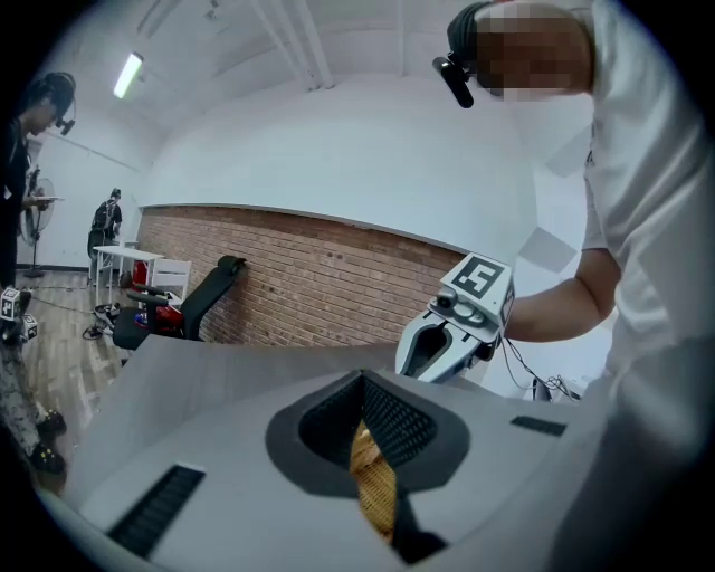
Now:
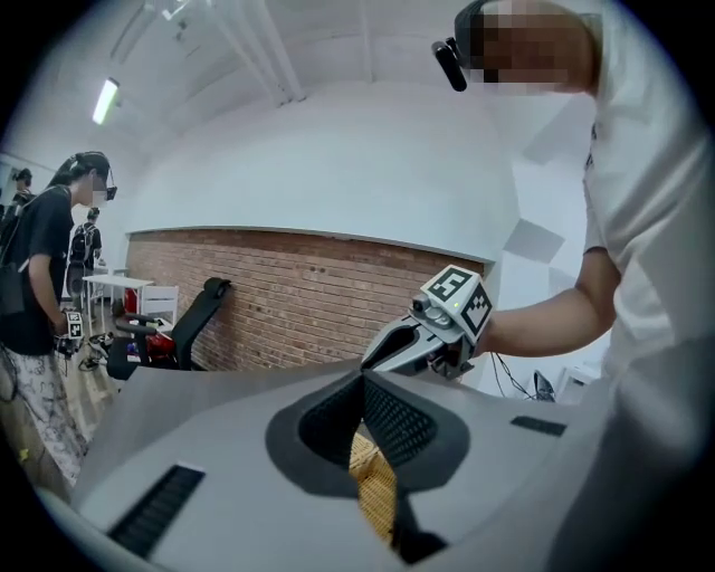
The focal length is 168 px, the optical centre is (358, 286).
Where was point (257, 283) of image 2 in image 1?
[272, 264]
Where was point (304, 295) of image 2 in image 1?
[319, 280]
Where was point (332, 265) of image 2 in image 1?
[349, 252]
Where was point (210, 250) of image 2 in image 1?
[227, 228]
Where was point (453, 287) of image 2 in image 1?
moved
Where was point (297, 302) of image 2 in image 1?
[311, 286]
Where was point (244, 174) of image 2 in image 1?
[267, 156]
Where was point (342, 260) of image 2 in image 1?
[360, 249]
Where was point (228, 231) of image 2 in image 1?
[247, 211]
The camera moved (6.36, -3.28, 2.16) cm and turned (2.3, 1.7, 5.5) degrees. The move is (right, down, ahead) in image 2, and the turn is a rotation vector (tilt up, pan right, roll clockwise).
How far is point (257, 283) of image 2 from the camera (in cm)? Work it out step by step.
Match in image 1: (272, 264)
Lens distortion: too large to triangulate
Depth ≈ 116.4 cm
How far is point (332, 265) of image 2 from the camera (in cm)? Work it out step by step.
Match in image 1: (349, 252)
Lens distortion: small
Corrected for the turn = (349, 252) rotated by (-2.3, -1.7, -5.5) degrees = (341, 260)
Disparity in x = 341 − 332 = 9 px, too small to triangulate
Depth ≈ 110.7 cm
